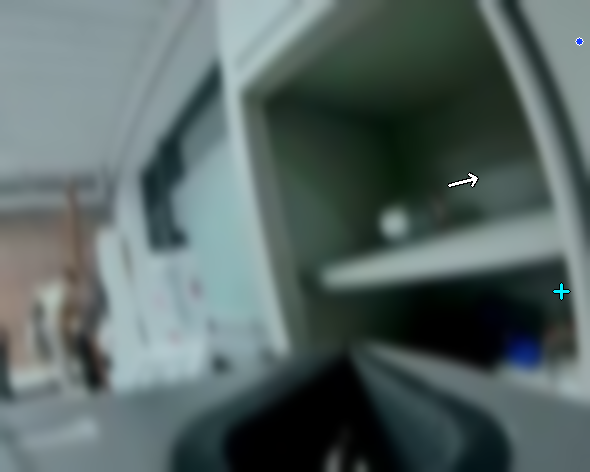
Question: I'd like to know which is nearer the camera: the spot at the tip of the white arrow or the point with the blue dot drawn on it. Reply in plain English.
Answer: The point with the blue dot drawn on it is the nearer one.

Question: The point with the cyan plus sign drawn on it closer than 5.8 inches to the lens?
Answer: No

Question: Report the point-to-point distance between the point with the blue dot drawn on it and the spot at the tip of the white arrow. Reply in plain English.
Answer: Straight line: 18 inches.

